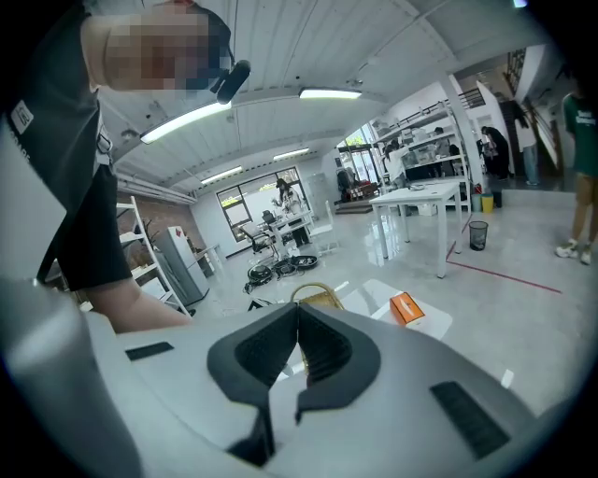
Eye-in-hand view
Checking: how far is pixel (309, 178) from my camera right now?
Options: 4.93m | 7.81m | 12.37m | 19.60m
4.93m

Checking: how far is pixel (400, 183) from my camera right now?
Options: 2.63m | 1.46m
2.63m

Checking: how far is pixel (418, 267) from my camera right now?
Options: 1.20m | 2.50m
1.20m

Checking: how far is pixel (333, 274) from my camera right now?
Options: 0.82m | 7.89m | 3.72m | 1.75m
1.75m

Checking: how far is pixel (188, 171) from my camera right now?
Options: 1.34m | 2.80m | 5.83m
2.80m

